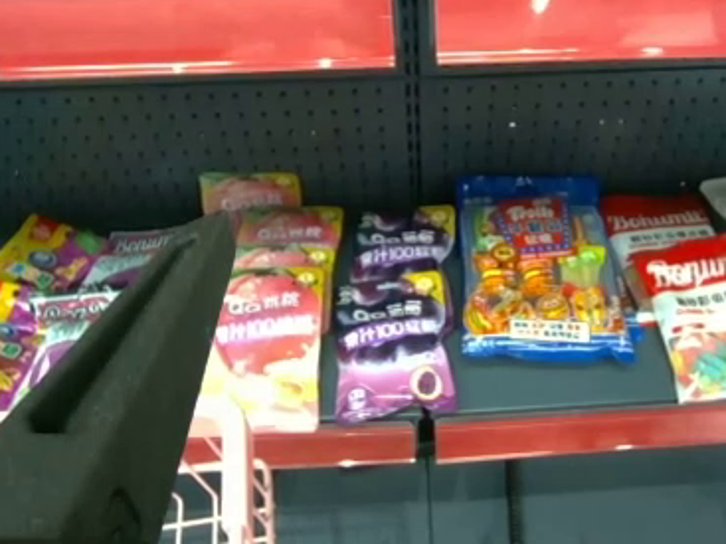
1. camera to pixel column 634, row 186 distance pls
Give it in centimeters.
74.6
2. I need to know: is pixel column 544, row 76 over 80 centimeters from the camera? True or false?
False
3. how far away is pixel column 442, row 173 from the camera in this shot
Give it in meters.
0.734
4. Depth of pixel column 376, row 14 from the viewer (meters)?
0.274
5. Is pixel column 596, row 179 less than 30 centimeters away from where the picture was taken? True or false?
False
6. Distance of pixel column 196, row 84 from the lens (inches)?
25.9
